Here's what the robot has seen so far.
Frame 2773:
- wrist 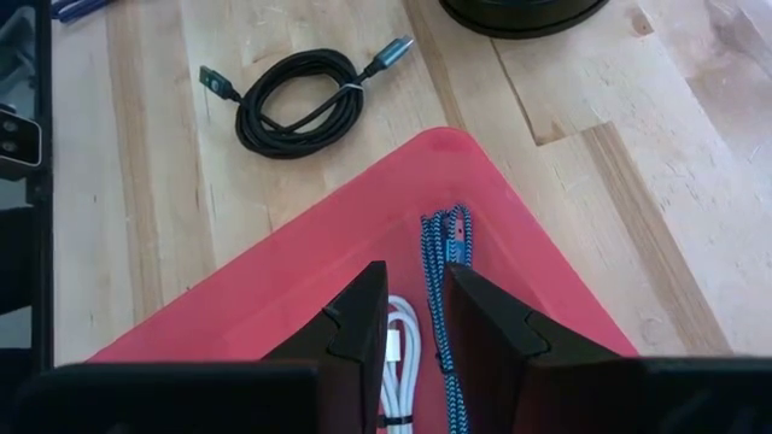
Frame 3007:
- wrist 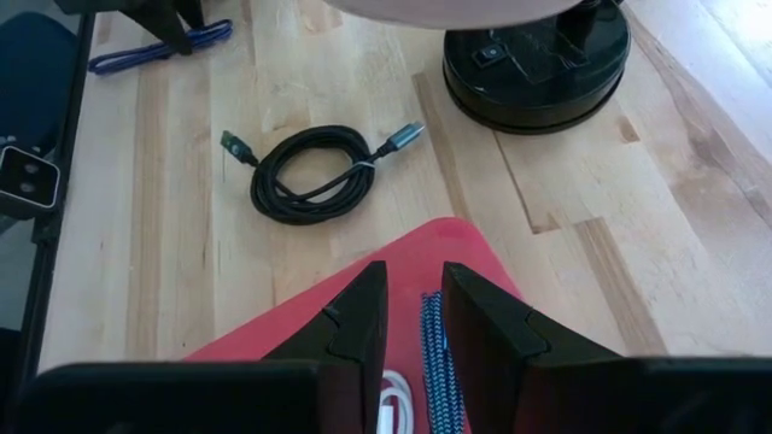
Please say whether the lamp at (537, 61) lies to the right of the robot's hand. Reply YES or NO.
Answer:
YES
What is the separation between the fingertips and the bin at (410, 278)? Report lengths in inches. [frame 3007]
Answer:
5.5 inches
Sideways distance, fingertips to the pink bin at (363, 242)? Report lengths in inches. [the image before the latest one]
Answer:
1.0 inches left
